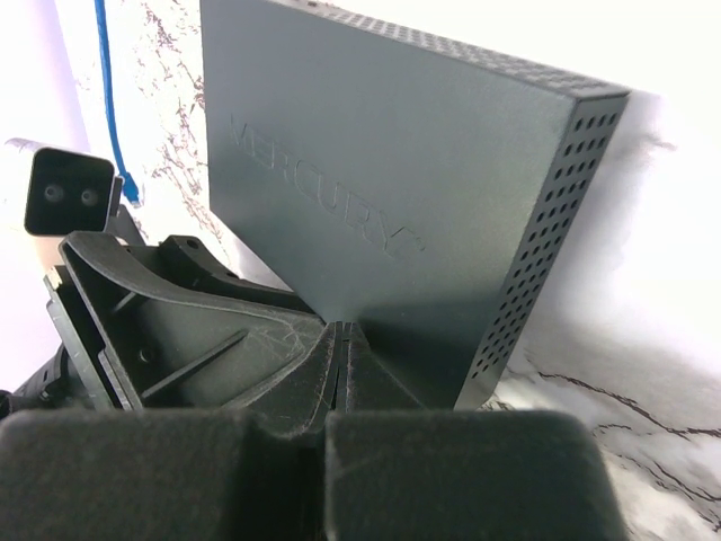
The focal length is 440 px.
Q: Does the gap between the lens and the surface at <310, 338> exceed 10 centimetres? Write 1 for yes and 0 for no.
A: 1
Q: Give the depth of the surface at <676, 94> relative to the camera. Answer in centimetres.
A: about 8.7 centimetres
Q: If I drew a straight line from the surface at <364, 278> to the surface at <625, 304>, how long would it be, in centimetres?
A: about 7.2 centimetres
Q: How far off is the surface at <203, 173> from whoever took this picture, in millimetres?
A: about 280 millimetres
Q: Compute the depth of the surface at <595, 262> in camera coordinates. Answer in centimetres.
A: about 10.9 centimetres
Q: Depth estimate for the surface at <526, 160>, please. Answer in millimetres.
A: about 87 millimetres
